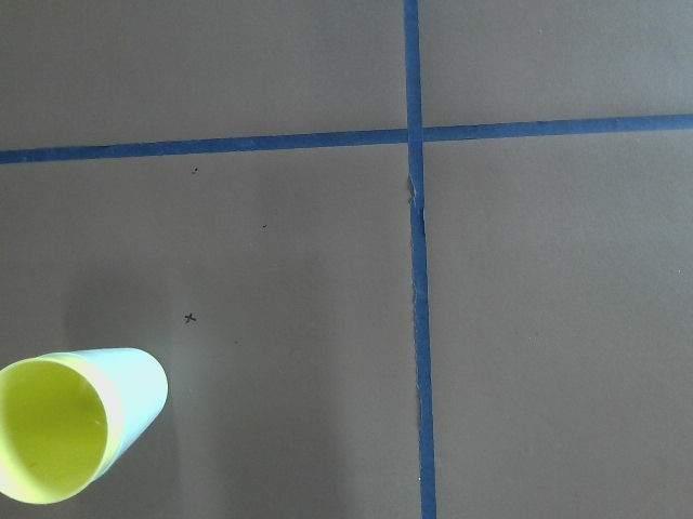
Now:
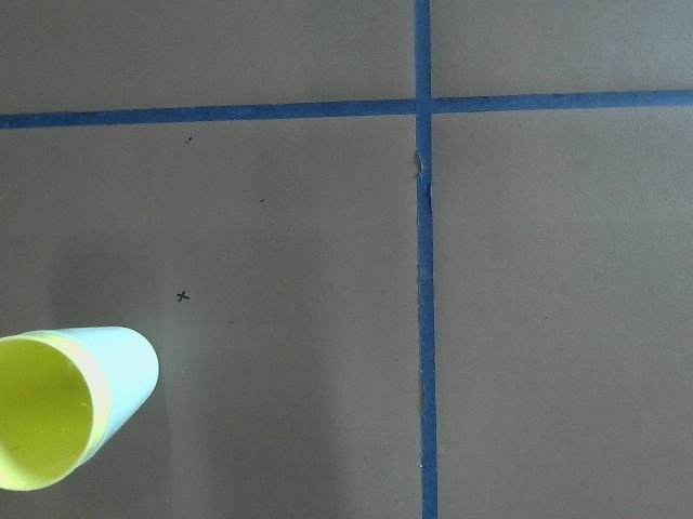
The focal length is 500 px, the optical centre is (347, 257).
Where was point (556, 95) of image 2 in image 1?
[539, 123]
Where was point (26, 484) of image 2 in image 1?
[44, 498]
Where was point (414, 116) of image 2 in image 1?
[406, 144]
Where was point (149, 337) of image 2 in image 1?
[159, 358]
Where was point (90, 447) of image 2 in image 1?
[104, 462]
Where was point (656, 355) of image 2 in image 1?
[644, 368]
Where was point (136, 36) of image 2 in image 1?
[146, 75]
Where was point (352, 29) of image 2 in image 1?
[347, 65]
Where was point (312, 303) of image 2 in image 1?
[313, 322]
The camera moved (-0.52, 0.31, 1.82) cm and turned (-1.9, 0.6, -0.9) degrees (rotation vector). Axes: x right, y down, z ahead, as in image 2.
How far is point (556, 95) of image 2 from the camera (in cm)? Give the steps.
Same point in image 1: (539, 123)
Lens distortion: small
Corrected for the turn = (539, 123) rotated by (1.9, -0.6, 0.9) degrees = (537, 109)
Parallax in x = 537 - 556 = -19 px
Pixels from centre = 537 - 347 = 190 px
Depth = (focal length · move right - pixels from centre · move ahead) / parallax = (500 · (-0.52) - 190 · 1.82) / (-19) = (-260 - 345.8) / (-19) = -605.8 / (-19) = 31.9 cm
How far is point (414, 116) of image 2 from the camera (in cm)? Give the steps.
Same point in image 1: (406, 144)
Lens distortion: small
Corrected for the turn = (406, 144) rotated by (1.9, -0.6, 0.9) degrees = (403, 127)
Parallax in x = 403 - 414 = -11 px
Pixels from centre = 403 - 347 = 56 px
Depth = (focal length · move right - pixels from centre · move ahead) / parallax = (500 · (-0.52) - 56 · 1.82) / (-11) = (-260 - 101.92) / (-11) = -361.92 / (-11) = 32.9 cm
